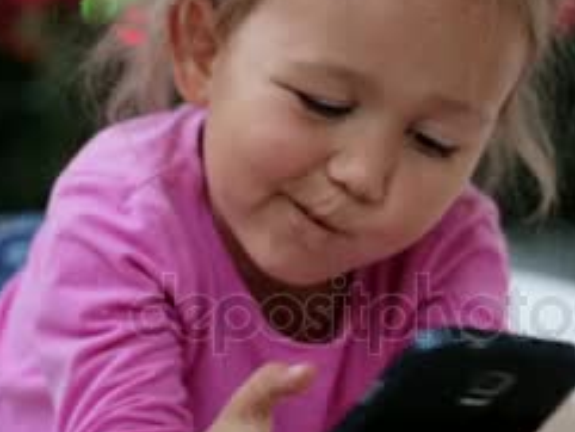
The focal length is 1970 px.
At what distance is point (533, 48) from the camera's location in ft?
3.20

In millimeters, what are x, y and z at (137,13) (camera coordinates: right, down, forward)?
(-94, -127, 1238)

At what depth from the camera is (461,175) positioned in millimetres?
928

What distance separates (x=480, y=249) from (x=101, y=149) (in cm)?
21

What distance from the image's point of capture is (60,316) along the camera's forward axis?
0.94 meters

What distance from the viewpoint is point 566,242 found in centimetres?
257

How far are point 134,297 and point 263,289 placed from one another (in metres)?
0.10

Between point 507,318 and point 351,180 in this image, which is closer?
point 351,180

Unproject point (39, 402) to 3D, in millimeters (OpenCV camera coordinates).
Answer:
(-137, 102, 1095)

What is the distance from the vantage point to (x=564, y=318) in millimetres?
1503

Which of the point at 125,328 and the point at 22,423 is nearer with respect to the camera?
the point at 125,328

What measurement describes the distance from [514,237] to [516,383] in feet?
5.76

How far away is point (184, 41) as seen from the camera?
3.30ft

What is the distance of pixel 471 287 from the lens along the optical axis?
104cm

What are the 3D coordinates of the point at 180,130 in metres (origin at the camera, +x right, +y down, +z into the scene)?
(-0.06, -0.04, 1.02)

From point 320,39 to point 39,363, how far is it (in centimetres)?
27

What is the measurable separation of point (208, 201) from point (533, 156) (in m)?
0.23

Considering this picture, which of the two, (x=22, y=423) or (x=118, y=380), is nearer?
(x=118, y=380)

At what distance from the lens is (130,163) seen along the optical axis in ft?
3.28

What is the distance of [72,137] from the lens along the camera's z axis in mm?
2436

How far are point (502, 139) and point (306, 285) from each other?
203mm
